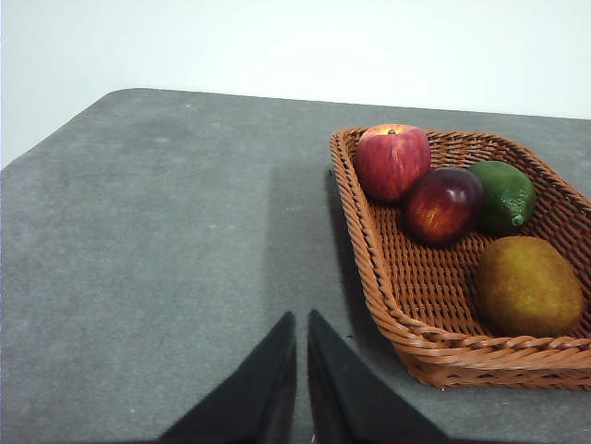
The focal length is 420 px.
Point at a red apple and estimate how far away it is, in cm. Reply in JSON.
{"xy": [392, 154], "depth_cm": 36.4}
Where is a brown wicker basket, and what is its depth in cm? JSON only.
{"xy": [417, 287], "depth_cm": 30.5}
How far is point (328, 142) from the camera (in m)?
0.553
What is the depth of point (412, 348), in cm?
19.8
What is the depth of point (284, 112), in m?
0.649
